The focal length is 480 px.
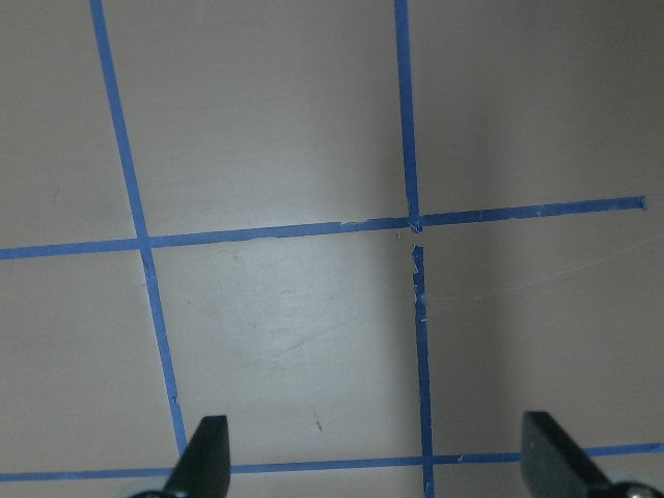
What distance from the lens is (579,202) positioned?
0.40 m

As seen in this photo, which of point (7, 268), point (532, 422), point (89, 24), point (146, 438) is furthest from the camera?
point (146, 438)

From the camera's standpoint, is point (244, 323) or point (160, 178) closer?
point (160, 178)

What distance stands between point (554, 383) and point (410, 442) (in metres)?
0.15

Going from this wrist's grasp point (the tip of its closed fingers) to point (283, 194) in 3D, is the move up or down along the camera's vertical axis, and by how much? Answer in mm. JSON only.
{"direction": "up", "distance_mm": 106}

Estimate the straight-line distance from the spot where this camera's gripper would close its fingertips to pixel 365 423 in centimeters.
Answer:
32.4

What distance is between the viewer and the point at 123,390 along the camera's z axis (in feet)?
1.53

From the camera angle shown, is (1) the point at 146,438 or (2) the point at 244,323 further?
(1) the point at 146,438

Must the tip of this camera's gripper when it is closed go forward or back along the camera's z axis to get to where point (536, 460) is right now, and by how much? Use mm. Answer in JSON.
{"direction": "back", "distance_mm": 27}

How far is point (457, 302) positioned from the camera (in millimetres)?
430

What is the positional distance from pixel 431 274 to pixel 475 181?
0.290ft

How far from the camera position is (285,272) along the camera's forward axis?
1.409 ft

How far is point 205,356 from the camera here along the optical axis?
0.45 m

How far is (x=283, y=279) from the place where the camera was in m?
0.43

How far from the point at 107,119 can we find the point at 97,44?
6.0cm

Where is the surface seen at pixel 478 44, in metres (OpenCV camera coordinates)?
(0.113, -0.162, 0.376)

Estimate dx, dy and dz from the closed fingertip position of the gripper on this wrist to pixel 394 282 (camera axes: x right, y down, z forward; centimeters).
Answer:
(4.1, -2.9, 26.7)

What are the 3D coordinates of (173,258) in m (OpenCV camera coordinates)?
(-0.144, 0.007, 0.431)

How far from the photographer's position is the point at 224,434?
141 mm

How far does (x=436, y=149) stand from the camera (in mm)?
397

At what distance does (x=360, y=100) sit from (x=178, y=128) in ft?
0.50

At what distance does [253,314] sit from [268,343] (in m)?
0.03

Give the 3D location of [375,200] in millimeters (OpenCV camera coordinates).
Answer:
(34, -43, 410)

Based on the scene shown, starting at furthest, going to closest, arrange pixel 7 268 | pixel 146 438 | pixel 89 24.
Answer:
pixel 146 438
pixel 7 268
pixel 89 24

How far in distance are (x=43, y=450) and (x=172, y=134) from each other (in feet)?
1.16

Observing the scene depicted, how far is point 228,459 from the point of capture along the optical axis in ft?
0.48

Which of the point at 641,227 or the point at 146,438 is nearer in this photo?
the point at 641,227
